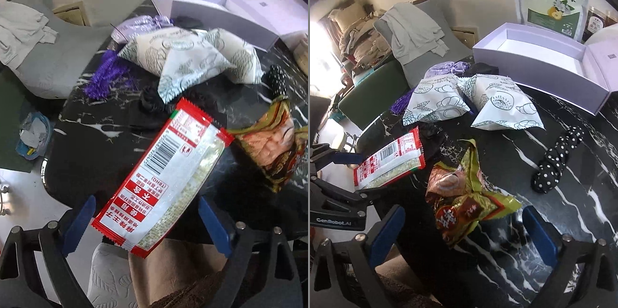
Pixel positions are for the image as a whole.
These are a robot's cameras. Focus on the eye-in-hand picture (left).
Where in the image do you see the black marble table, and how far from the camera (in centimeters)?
(92, 142), 12.9 centimeters

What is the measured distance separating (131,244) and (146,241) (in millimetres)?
13

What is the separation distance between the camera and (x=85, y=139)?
12.9cm

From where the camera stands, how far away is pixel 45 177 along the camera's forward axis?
0.404 feet

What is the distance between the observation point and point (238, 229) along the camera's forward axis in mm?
67

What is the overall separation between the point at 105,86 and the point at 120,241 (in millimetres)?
148

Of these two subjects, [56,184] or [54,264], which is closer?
[54,264]

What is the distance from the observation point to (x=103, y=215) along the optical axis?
0.345 feet

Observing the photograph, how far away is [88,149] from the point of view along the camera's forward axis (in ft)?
0.420

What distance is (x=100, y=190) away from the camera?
122 mm

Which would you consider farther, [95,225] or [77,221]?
[95,225]

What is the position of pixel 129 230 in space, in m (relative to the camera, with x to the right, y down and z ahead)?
(-0.019, 0.061, 0.104)

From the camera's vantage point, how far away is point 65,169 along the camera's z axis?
12.5cm

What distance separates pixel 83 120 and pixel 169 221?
0.400ft

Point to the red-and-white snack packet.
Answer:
[160, 179]

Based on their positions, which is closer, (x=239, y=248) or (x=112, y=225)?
(x=239, y=248)

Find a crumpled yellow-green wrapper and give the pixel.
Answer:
(273, 144)

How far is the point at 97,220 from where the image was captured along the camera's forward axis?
0.105 m

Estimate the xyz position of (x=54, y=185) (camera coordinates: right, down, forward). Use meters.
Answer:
(-0.101, 0.032, 0.122)

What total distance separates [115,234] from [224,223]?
0.273 feet
